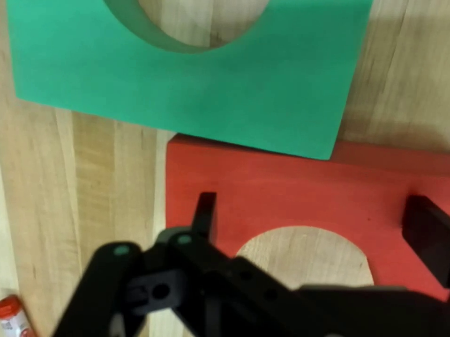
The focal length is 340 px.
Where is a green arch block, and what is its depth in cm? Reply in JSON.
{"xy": [251, 92], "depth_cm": 14.8}
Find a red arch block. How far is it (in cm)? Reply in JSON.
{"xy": [341, 194], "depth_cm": 16.1}
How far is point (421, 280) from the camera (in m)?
0.17
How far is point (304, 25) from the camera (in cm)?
13.6
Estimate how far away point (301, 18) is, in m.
0.14
